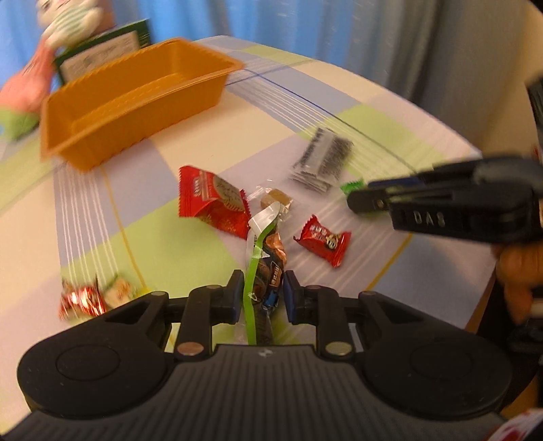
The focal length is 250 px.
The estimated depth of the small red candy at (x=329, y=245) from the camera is 17.8 centimetres.
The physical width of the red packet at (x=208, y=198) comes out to 3.7 centimetres.
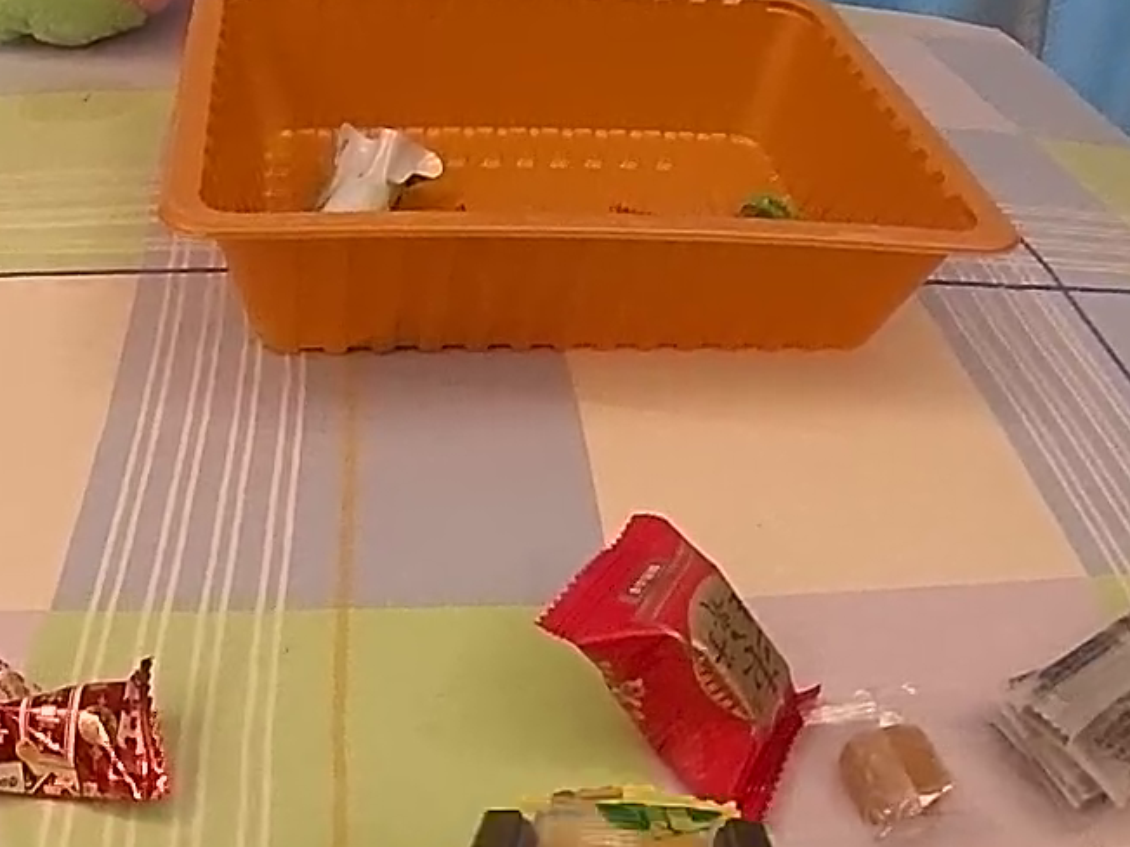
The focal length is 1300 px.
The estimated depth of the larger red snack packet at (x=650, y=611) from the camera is 27.9 centimetres.
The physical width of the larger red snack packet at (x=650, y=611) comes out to 3.5 centimetres.
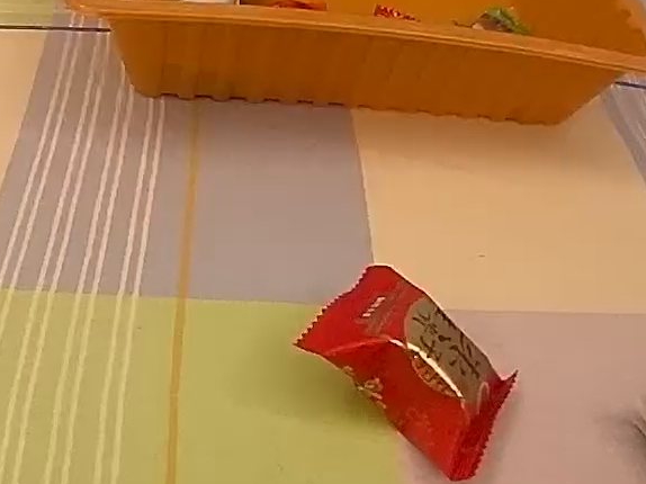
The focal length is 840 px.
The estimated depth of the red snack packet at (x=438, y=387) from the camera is 24.9 centimetres.
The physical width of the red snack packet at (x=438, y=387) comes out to 3.4 centimetres.
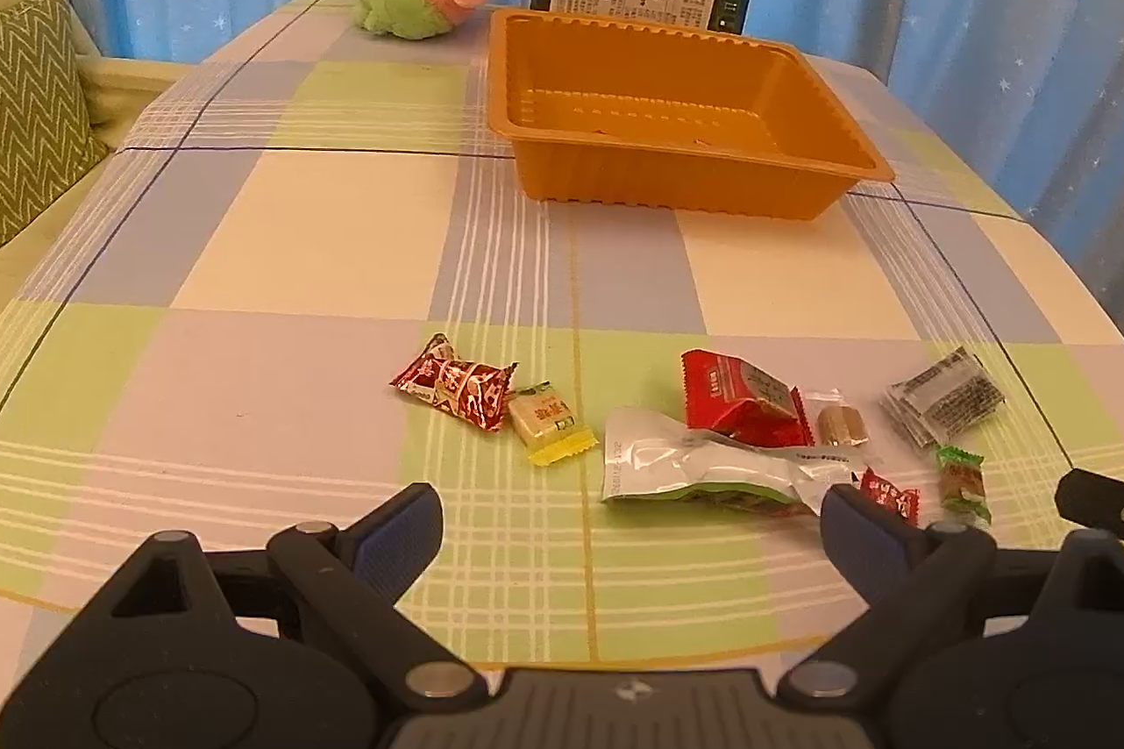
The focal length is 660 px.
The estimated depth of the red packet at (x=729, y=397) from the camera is 27.2 centimetres.
